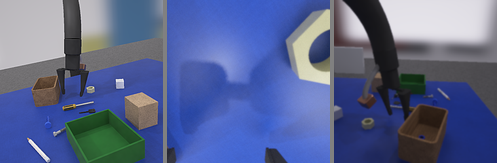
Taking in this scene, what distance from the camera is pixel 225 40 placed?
91 mm

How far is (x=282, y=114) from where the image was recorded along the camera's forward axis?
109mm

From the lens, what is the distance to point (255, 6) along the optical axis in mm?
84

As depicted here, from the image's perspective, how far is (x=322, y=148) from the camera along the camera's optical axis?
0.119m

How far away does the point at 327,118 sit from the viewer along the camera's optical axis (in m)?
0.109

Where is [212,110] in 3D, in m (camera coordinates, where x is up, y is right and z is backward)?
(-0.022, -0.028, -0.109)

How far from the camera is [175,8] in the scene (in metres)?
0.085

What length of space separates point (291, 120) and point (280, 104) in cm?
1.7

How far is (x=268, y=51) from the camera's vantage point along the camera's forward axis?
9.3 centimetres

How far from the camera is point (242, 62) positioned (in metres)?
0.096

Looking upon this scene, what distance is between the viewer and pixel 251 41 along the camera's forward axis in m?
0.091

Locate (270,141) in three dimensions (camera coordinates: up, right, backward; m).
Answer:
(-0.049, 0.018, -0.118)

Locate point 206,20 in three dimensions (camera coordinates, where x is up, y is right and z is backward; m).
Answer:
(0.035, -0.025, -0.087)
